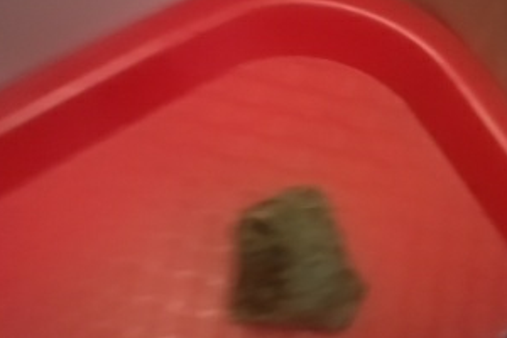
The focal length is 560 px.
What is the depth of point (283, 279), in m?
0.115
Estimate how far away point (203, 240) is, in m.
0.146
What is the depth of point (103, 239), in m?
0.143
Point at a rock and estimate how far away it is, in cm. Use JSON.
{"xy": [291, 264], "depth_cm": 11.3}
